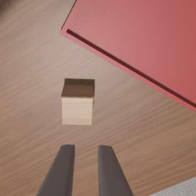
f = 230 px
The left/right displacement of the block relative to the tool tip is 1.8 centimeters to the left.
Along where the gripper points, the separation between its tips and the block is 22.7 centimeters.
